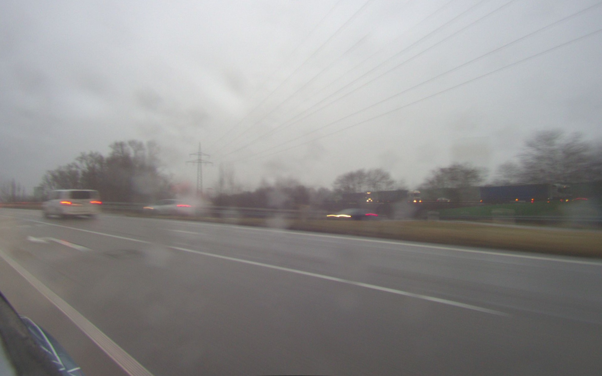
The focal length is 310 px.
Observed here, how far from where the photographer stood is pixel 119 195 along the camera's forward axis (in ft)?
157

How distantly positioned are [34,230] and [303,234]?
507 inches

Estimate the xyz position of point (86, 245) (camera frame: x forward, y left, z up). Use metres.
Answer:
(9.55, 6.43, -1.73)

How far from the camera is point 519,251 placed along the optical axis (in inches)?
294

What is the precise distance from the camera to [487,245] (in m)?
8.12

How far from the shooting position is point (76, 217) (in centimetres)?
1820

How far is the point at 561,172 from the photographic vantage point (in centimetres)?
3055

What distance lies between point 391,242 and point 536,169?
28370 mm

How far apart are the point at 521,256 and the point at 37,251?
12.3 m

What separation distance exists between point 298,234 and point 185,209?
2011 cm

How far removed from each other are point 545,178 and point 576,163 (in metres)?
6.48

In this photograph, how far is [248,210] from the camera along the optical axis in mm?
32167

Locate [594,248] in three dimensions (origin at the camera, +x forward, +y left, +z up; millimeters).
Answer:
(7016, -6675, -1351)

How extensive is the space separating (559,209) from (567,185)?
3439 millimetres

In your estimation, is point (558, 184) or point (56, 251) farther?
point (558, 184)

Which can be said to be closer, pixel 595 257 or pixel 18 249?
pixel 595 257

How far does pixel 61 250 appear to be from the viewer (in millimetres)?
8607

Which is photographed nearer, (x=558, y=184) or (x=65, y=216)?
(x=65, y=216)

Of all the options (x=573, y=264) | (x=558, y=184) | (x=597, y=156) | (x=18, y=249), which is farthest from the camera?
(x=558, y=184)

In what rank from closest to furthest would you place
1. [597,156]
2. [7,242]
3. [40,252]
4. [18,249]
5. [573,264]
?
[573,264] < [40,252] < [18,249] < [7,242] < [597,156]

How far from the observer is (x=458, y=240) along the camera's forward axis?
875cm

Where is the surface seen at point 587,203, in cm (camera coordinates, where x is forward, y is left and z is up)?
(2460, -2286, -125)

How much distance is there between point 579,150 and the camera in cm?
2781
